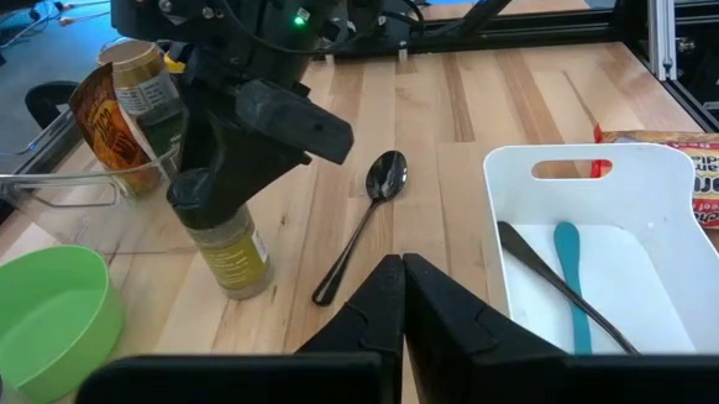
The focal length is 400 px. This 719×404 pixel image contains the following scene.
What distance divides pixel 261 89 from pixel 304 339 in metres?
0.185

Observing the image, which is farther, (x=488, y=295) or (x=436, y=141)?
(x=436, y=141)

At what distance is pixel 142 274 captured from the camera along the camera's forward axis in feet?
1.151

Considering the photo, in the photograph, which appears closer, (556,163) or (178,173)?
(178,173)

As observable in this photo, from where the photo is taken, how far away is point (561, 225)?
32.9cm

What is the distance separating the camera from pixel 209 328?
306 mm

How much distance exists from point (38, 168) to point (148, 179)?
233mm

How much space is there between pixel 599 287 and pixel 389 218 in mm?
175

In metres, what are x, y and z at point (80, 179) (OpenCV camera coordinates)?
(-0.199, -0.016, 0.289)

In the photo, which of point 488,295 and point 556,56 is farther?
point 556,56

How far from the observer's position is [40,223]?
1.130 ft

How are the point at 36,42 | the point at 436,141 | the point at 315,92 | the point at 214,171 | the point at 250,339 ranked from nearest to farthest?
the point at 214,171
the point at 250,339
the point at 436,141
the point at 315,92
the point at 36,42

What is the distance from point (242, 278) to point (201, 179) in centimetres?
8.5

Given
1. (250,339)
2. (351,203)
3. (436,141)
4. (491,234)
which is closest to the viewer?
(491,234)

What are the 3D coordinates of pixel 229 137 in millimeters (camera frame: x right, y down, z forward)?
(-69, -34, 214)

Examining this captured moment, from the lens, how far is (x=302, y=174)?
16.61 inches

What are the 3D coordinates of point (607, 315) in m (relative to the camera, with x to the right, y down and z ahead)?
(0.173, 0.079, 0.274)

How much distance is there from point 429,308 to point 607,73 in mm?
557

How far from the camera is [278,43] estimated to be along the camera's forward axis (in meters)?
0.215

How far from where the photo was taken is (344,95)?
52.9 centimetres

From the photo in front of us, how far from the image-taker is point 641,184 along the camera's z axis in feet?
0.958

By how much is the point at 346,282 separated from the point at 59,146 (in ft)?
1.366

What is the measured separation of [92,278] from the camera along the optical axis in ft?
1.077
